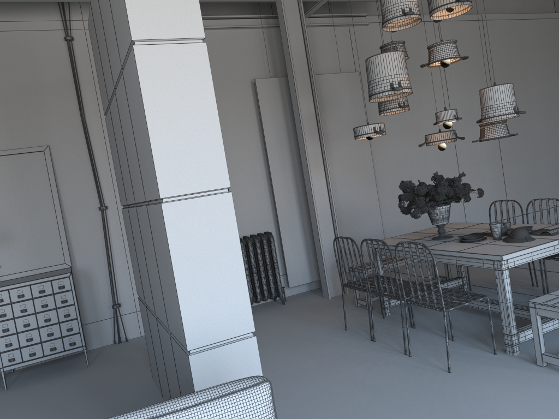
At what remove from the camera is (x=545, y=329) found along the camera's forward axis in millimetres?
3828

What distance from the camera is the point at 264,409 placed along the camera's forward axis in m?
1.70

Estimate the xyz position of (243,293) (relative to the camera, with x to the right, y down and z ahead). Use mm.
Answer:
(-199, 466, 2691)

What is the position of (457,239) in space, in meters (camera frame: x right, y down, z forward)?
(1.68, 0.28, 4.59)

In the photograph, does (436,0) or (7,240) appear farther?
(7,240)

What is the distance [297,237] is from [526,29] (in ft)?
19.4

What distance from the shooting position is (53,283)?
498cm

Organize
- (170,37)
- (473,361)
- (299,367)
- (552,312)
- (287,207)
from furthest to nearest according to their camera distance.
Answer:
(287,207)
(299,367)
(473,361)
(552,312)
(170,37)

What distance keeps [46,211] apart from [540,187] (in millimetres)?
8114

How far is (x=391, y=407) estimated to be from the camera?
322 centimetres

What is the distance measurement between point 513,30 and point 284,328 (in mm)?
6903

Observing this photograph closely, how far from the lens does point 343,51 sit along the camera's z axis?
23.6 feet

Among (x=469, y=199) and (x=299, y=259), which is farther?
(x=299, y=259)

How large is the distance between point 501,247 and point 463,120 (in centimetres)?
475

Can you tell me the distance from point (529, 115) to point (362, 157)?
3.78 meters

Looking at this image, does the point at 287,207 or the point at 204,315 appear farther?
the point at 287,207

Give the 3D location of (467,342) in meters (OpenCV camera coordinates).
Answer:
(1.60, 1.13, 4.11)

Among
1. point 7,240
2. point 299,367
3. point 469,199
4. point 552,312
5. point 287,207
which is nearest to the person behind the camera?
point 552,312

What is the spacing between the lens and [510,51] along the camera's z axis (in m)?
8.56

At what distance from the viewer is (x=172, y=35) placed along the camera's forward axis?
8.37 ft

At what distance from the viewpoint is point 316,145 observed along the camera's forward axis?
6275 millimetres

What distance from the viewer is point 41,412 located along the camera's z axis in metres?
4.12

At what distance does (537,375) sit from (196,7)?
3.24 meters
